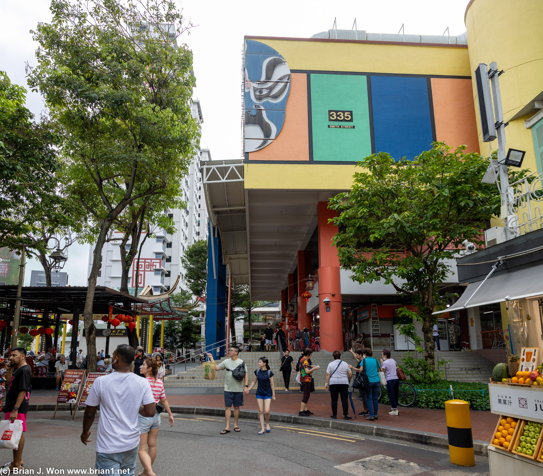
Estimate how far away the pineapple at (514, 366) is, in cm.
592.6
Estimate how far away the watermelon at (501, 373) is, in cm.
590.6
